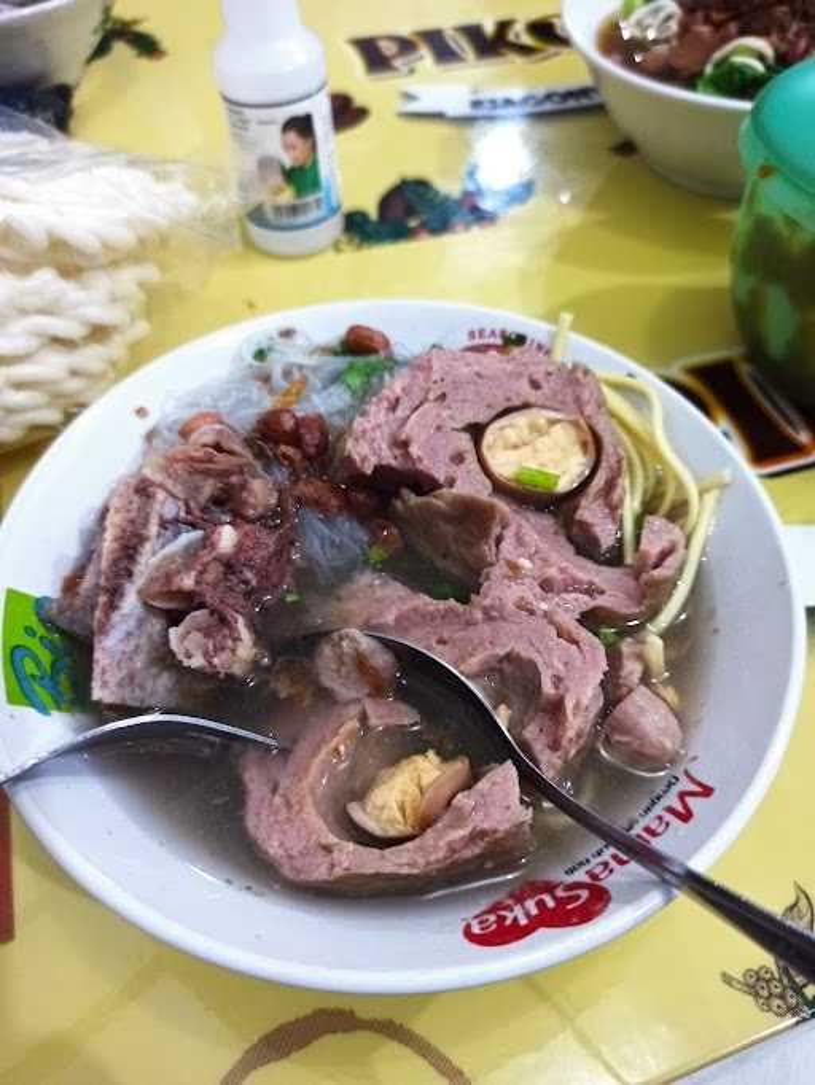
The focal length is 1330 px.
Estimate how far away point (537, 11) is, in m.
0.70
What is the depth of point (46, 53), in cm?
55.0
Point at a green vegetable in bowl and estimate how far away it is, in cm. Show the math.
Location: (739, 69)
Opposite edges: (698, 89), (774, 51)
Apparent size = √((774 − 698)² + (89 − 51)²) = 85 px
True size ≈ 3.5 cm
Distance = focal length × true size / apparent size = 1330 × 3.5 / 85 = 54.8 cm
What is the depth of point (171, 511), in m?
0.44
